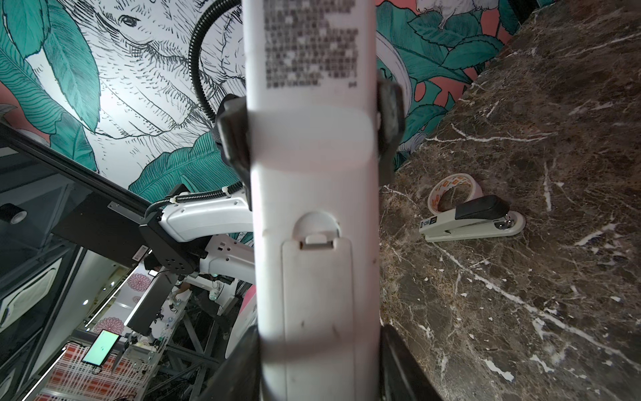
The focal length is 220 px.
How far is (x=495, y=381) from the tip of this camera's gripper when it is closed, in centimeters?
30.9

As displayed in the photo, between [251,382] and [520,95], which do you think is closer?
[251,382]

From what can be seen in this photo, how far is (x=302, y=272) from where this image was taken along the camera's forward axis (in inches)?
3.12

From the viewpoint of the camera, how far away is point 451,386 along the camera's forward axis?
300 mm

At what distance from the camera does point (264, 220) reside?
3.12 inches

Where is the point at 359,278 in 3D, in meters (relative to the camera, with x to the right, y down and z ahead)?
(0.015, 0.023, 0.080)

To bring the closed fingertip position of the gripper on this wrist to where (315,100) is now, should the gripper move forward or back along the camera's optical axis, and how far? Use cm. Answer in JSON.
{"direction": "back", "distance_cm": 1.8}

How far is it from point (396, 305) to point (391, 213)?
0.22 m

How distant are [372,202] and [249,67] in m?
0.06

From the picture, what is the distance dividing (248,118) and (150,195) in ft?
2.43

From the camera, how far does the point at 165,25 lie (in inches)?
19.62

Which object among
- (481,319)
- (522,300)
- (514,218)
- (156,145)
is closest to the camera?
(522,300)

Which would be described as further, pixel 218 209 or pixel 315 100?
pixel 218 209

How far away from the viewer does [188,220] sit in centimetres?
31.8

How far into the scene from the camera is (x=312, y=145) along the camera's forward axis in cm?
7.7

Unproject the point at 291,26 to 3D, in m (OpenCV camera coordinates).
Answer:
(-0.009, -0.055, 0.073)

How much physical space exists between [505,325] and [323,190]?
1.140 feet

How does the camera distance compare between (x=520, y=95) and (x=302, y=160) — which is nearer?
(x=302, y=160)

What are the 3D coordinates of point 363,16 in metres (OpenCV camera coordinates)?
(0.015, -0.059, 0.074)

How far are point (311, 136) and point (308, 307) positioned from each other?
2.20 inches

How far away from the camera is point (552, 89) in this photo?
39.5 cm

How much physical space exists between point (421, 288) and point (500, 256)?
13.1 centimetres

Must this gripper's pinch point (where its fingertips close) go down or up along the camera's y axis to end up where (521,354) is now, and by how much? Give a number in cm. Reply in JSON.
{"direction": "down", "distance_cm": 10.9}

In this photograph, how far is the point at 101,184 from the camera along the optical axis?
2.082 ft

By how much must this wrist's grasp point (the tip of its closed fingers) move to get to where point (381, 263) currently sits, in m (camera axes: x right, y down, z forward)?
(0.147, 0.070, 0.424)

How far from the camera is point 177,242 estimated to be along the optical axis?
0.35m

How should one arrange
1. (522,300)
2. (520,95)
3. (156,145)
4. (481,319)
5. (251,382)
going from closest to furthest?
(251,382) < (522,300) < (481,319) < (520,95) < (156,145)
